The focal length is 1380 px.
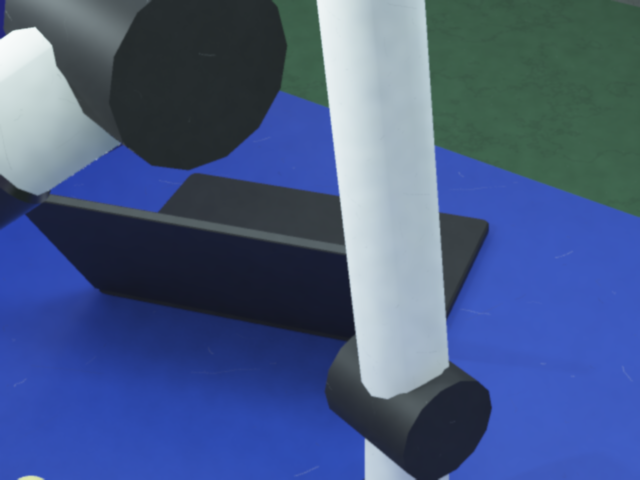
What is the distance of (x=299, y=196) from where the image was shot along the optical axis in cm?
140.9

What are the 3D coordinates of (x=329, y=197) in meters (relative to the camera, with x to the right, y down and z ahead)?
(0.010, -0.043, 1.406)

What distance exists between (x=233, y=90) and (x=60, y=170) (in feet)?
0.253

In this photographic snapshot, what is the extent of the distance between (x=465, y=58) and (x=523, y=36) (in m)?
0.209

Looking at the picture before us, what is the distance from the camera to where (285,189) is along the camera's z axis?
1422 millimetres

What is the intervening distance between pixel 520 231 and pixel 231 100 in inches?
34.55

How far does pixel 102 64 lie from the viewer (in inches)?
19.13

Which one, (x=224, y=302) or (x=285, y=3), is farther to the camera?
(x=285, y=3)

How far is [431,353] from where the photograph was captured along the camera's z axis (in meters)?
0.879

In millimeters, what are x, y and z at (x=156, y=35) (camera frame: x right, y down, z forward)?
(-57, -72, 486)

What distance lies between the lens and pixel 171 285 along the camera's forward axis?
121.5 cm

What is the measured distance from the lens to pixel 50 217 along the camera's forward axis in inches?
44.62

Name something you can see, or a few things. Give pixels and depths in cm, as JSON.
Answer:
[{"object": "laptop", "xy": [235, 255], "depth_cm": 109.5}]

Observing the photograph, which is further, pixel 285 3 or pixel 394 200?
pixel 285 3

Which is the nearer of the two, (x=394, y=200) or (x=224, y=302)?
(x=394, y=200)

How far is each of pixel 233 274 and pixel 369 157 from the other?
0.375m

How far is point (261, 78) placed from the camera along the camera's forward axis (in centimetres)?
52.4

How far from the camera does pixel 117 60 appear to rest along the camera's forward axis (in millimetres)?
481
